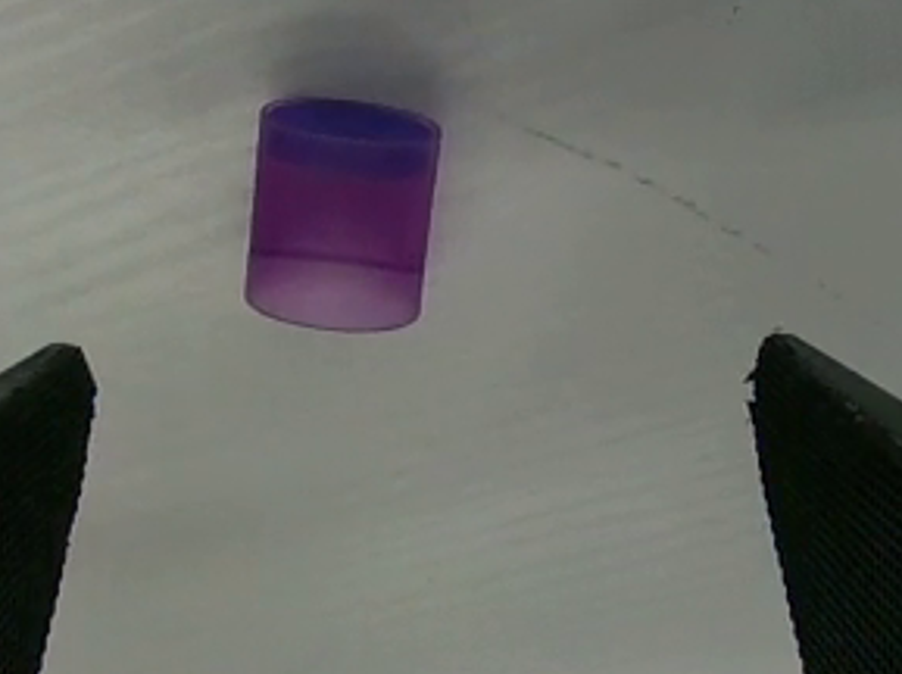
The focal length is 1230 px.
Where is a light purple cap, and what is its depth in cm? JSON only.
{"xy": [341, 163], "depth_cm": 17.4}
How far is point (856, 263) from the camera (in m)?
0.20
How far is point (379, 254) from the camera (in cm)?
18.0
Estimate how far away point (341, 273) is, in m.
0.18
